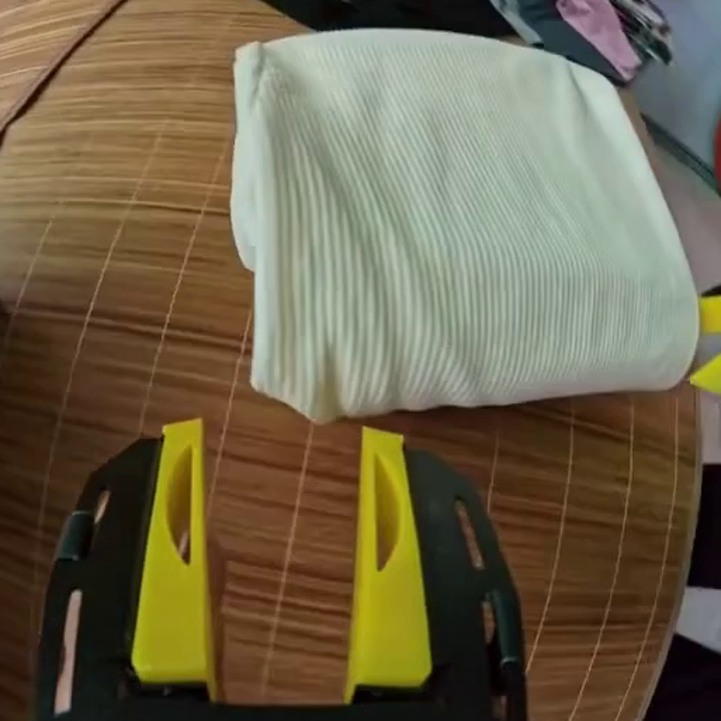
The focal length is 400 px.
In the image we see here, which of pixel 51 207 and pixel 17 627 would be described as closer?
pixel 17 627

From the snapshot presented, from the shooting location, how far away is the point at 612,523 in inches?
11.37

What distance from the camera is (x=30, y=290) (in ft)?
0.780

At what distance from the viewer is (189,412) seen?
9.47 inches

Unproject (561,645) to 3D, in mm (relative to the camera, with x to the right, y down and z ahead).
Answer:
(178, 216, 250)

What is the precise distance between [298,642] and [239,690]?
0.055 m

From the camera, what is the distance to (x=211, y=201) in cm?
29.0

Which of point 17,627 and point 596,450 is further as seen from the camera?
point 596,450

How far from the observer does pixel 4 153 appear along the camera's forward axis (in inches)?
10.48

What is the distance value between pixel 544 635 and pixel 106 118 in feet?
1.942

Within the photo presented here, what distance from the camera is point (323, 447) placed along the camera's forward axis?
253mm

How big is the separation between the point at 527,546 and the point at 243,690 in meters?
0.229

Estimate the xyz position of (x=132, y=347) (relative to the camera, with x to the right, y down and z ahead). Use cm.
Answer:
(-15.4, -1.4, 24.4)

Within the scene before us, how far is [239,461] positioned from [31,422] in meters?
0.156

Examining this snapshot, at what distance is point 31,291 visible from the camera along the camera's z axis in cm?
23.8

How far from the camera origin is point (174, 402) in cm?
24.0

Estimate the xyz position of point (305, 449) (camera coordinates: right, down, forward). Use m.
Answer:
(-0.035, 0.056, 0.250)

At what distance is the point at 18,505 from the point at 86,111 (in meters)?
0.371

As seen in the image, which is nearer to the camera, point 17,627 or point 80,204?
point 17,627

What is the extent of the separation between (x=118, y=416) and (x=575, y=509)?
34.9 cm

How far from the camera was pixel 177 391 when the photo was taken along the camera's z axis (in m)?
0.243
